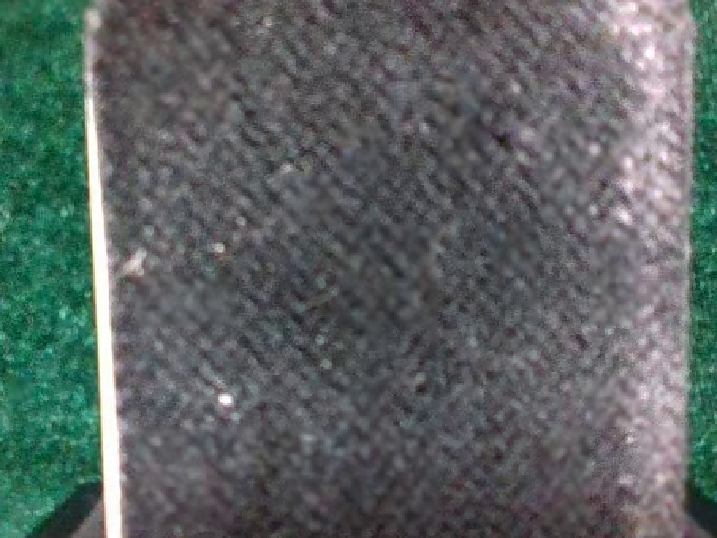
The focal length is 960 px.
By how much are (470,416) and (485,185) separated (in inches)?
0.77

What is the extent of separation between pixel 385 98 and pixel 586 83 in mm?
16

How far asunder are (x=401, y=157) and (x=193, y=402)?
0.027 metres

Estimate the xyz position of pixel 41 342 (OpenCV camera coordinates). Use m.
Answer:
(-0.040, 0.009, 0.122)

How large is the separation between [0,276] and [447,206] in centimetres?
6.8

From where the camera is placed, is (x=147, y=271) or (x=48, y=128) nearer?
(x=147, y=271)

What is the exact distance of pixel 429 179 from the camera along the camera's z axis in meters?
0.077

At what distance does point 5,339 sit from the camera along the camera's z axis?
12.2cm

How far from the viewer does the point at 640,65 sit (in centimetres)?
7.7

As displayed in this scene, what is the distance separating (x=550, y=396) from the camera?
8.1 centimetres

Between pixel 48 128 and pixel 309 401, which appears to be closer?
pixel 309 401

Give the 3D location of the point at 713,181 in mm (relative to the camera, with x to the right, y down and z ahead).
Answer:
(44, -11, 121)

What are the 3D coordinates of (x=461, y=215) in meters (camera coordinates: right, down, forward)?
(0.008, -0.004, 0.077)

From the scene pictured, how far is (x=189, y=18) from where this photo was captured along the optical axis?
7.9cm

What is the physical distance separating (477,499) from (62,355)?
6.2cm

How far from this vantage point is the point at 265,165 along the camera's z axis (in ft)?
0.258

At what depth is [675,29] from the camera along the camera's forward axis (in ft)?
0.257

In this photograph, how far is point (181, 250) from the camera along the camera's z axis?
8.0 centimetres

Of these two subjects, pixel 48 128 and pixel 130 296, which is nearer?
pixel 130 296

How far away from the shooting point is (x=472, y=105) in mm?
77
